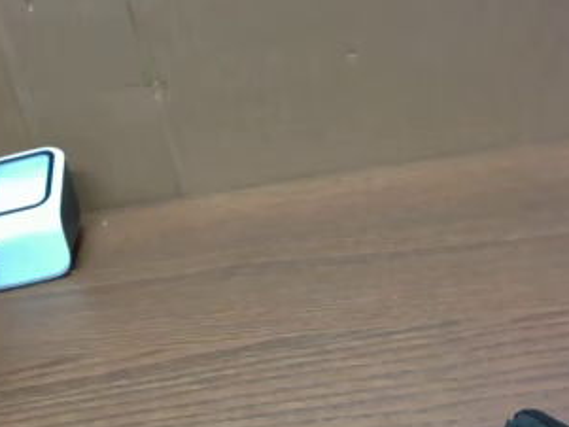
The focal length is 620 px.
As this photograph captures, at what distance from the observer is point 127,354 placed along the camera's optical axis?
41.7cm

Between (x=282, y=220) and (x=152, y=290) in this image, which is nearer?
(x=152, y=290)

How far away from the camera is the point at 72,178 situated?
0.649 m

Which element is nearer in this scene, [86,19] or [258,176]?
[86,19]

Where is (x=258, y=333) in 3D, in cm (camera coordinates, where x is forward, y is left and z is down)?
(41.6, 1.9, 8.1)

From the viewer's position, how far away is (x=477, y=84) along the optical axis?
0.582 meters

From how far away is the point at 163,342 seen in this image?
0.422 metres

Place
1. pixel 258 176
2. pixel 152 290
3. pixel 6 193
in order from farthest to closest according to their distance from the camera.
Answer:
pixel 258 176 > pixel 6 193 > pixel 152 290

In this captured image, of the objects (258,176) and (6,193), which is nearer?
(6,193)

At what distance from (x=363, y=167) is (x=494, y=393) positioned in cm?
32.2

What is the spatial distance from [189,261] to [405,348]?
0.210 metres

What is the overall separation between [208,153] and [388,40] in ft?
0.669

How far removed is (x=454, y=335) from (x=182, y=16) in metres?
0.370

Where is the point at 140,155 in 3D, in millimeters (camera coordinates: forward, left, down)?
(631, 152, -60)

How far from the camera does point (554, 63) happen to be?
1.872ft

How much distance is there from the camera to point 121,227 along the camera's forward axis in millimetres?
605

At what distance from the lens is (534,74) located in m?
0.576

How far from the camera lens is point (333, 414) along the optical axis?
340mm

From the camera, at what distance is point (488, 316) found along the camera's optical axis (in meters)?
0.394

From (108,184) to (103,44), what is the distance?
0.150 meters

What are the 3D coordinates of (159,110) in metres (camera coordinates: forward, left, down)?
(0.606, 0.126, -0.103)

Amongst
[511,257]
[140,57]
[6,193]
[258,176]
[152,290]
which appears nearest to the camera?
[511,257]

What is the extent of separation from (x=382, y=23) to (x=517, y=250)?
0.772 ft
